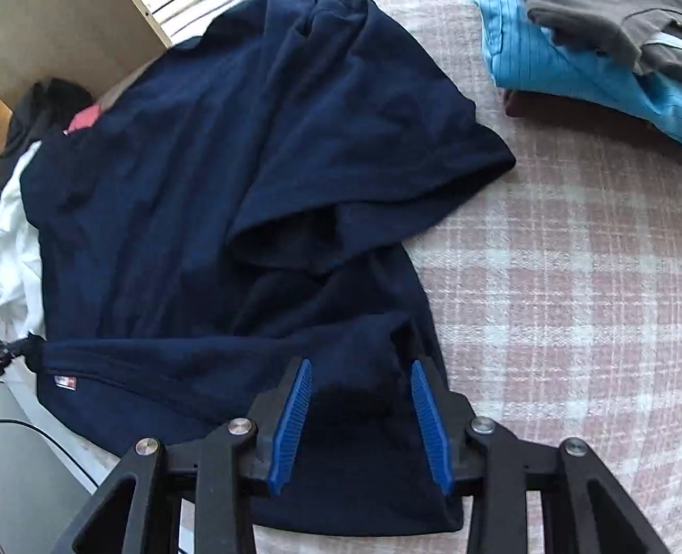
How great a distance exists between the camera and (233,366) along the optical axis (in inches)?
7.76

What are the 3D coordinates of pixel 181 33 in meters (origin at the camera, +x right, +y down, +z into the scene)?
(-0.265, -0.391, 0.363)

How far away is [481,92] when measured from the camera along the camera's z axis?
0.634 feet

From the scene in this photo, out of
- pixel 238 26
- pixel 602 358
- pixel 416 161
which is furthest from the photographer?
pixel 238 26

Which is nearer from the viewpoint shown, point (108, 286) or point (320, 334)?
point (320, 334)

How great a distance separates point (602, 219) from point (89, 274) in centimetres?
45.6

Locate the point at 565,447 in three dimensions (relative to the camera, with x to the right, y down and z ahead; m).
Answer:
(0.060, 0.047, 0.063)

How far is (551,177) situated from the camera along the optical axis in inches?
6.45

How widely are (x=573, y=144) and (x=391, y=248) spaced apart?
0.147 meters

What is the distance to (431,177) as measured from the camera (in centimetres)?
18.9

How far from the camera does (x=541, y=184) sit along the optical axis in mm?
166

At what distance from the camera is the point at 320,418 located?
17.6 centimetres

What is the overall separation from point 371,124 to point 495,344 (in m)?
0.160

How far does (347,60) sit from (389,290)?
190 mm

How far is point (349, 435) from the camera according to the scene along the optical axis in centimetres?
17.7

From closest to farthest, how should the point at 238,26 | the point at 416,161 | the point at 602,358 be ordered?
the point at 602,358
the point at 416,161
the point at 238,26

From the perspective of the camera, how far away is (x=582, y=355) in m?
0.139

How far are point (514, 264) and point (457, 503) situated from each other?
14.5 centimetres

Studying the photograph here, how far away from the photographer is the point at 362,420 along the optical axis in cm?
17.5

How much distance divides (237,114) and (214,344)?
0.640ft

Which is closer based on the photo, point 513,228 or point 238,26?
point 513,228

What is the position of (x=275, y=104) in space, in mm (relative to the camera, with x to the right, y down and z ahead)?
(-56, -141, 235)

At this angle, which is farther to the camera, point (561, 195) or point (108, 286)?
point (108, 286)
